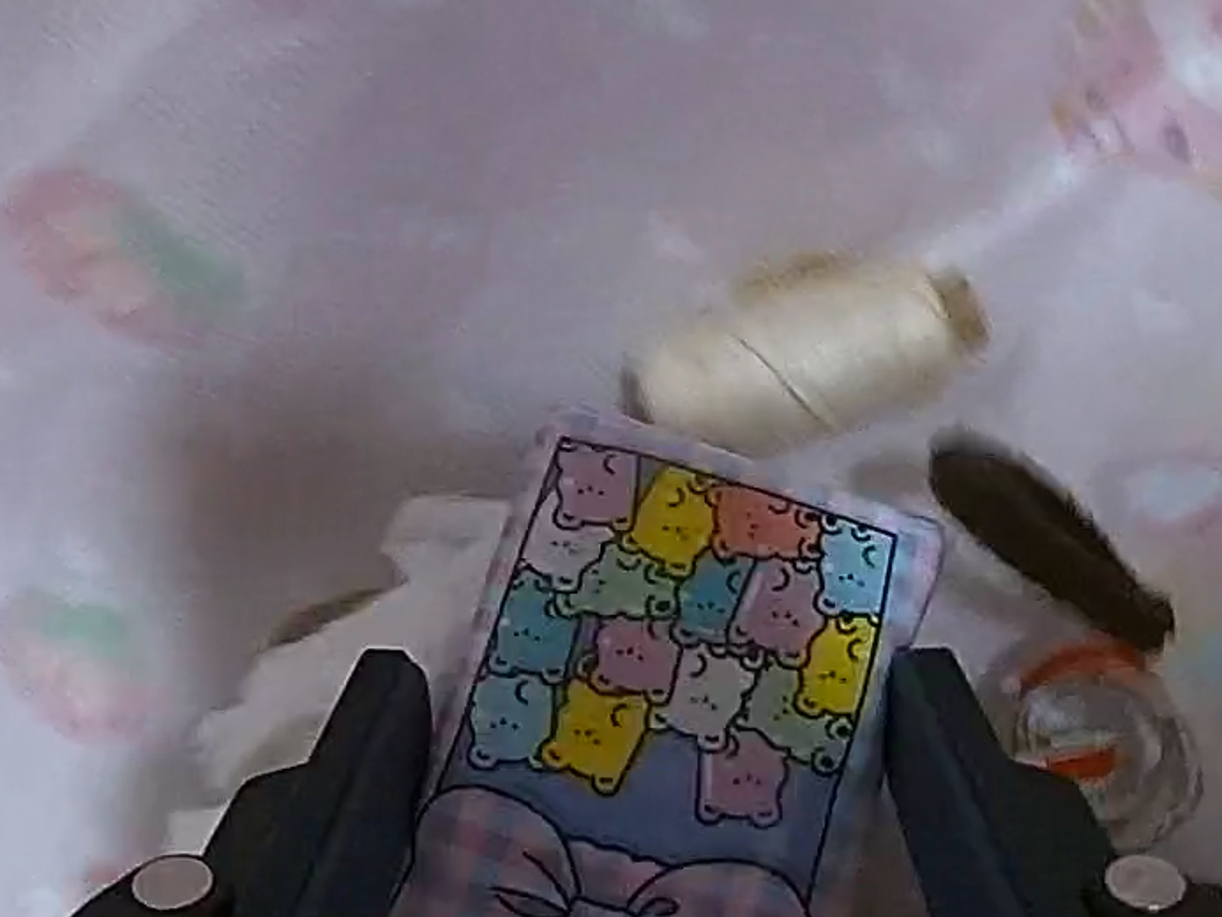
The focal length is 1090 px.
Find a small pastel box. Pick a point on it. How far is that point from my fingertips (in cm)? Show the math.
Where the fingertips would meet: at (645, 678), depth ≈ 13.1 cm
Small pastel box: at (659, 727), depth ≈ 11.0 cm
Ahead = object depth - fingertip depth = 11.0 - 13.1 = -2.1 cm
Right of the fingertips ≈ 0.1 cm
Down from the fingertips ≈ 0.0 cm
Distance = √(ahead² + right² + down²) = √((-2.1)² + 0.1² + 0.0²) = 2.1 cm
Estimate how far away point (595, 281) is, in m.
0.149
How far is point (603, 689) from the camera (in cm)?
11.1
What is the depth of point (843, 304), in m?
0.159
